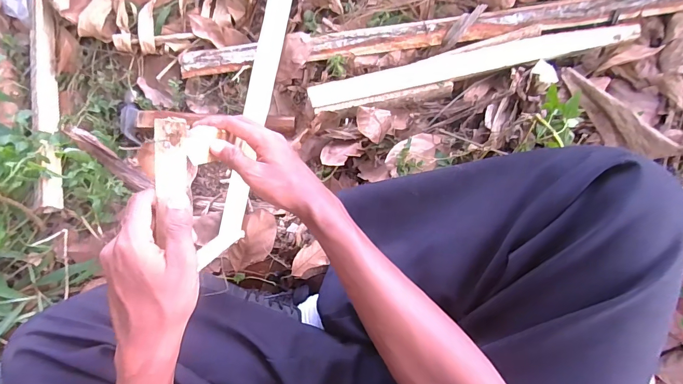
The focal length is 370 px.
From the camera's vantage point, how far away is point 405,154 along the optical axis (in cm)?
52.0

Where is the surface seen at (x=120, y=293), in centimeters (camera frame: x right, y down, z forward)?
(-17.2, 7.9, 29.0)

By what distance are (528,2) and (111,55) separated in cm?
65.6

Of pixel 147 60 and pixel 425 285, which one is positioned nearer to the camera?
pixel 425 285

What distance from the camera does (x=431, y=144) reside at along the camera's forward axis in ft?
1.754

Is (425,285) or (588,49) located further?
(588,49)

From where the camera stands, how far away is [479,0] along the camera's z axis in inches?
22.47

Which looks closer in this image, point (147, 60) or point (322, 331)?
point (322, 331)

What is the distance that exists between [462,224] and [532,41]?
1.061 ft

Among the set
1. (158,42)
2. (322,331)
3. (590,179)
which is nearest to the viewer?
(590,179)

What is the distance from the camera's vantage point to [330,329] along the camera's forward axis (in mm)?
468

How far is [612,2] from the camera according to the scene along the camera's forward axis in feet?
1.762

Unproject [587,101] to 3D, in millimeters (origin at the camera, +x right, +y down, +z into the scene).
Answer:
(327, -120, 497)

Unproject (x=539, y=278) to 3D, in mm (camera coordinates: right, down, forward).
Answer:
(169, 74, 318)

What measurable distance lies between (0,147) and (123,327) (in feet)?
1.253

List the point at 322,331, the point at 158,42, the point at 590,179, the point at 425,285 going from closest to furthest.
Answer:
the point at 590,179 → the point at 425,285 → the point at 322,331 → the point at 158,42

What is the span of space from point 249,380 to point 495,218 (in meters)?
0.312

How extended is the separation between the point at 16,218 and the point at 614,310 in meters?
0.763

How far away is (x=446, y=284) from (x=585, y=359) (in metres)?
0.125

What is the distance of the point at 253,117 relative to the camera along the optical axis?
22.13 inches

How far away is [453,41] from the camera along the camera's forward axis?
0.558 m

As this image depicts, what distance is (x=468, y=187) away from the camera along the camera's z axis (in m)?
0.410

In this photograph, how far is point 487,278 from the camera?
35.5cm
